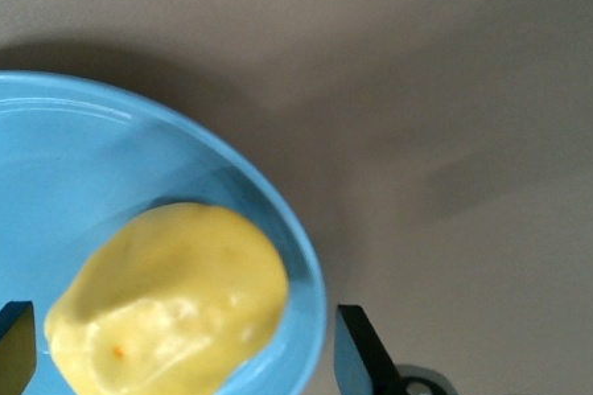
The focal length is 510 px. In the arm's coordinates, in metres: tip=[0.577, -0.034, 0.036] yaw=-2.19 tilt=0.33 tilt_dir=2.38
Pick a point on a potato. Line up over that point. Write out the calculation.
Potato: at (167, 313)
Where the gripper would land: (190, 316)
Gap right in the image ≈ -0.006 m
Gap up in the image ≈ 0.005 m
Image right, in the arm's axes = (cos(yaw), sin(yaw)) = (cos(-2.19), sin(-2.19)) = (-0.580, -0.814)
Image up, in the arm's axes = (-sin(yaw), cos(yaw)) = (0.814, -0.580)
Move = gap right × image right + gap up × image up = -0.006 × (-0.580, -0.814) + 0.005 × (0.814, -0.580) = (0.008, 0.002) m
New position = tip + move = (0.577, -0.034) + (0.008, 0.002) = (0.585, -0.032) m
Distance to move = √(0.008² + 0.002²) = 0.008 m
Lined up to begin with (within 0.02 m)? 0.008 < 0.02, so yes
